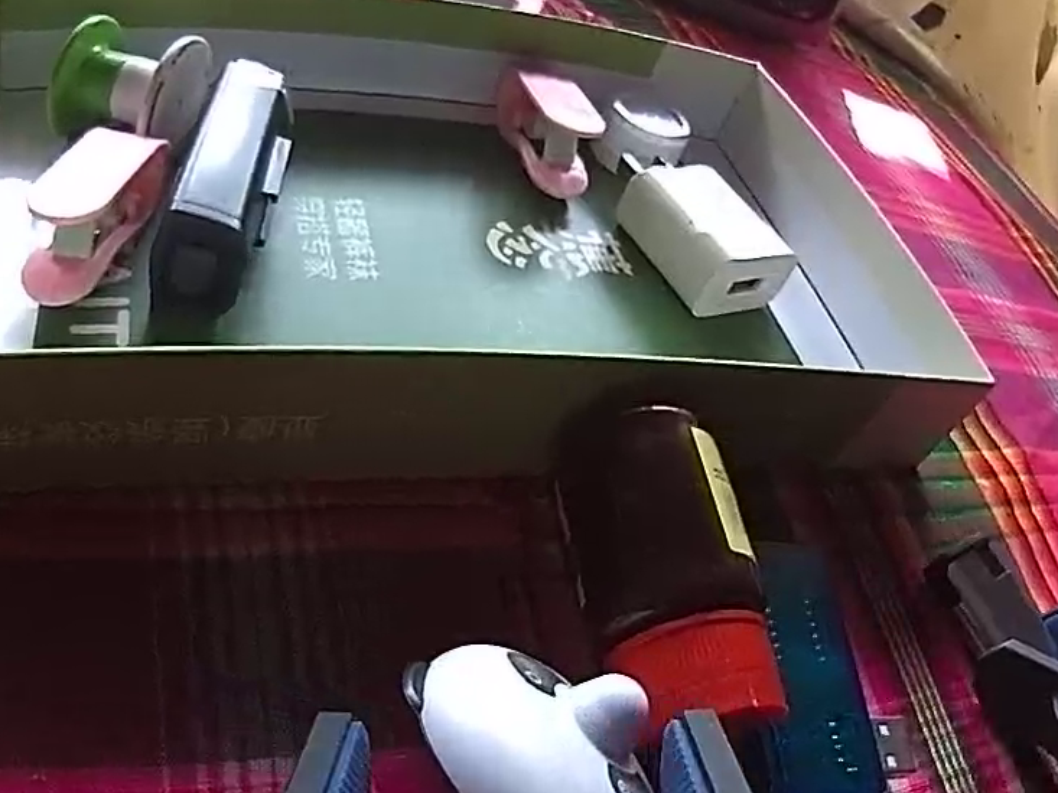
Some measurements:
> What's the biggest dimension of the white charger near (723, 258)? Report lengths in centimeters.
4.9 cm
